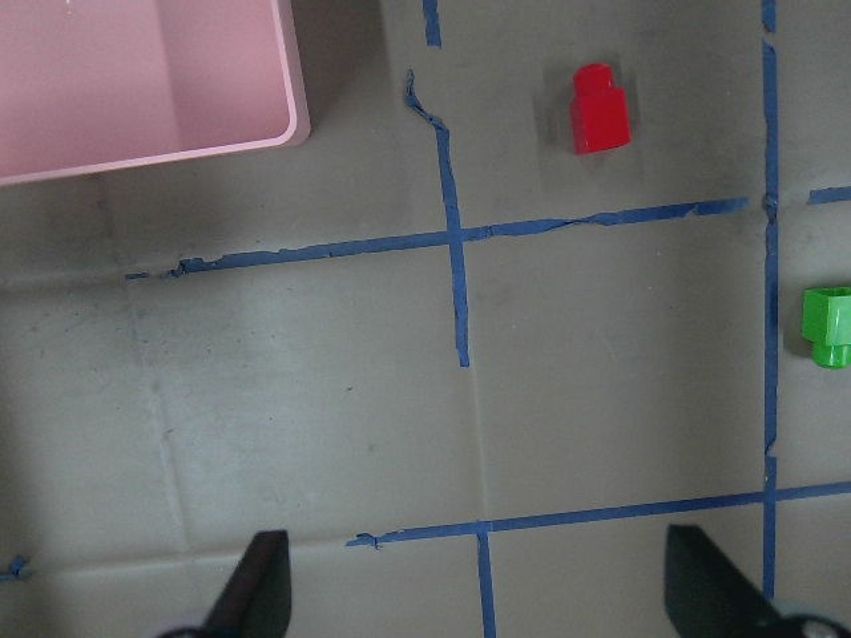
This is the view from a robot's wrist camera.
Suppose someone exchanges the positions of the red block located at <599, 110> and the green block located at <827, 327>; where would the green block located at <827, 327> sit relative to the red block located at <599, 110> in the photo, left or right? left
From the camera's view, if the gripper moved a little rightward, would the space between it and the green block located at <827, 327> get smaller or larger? smaller
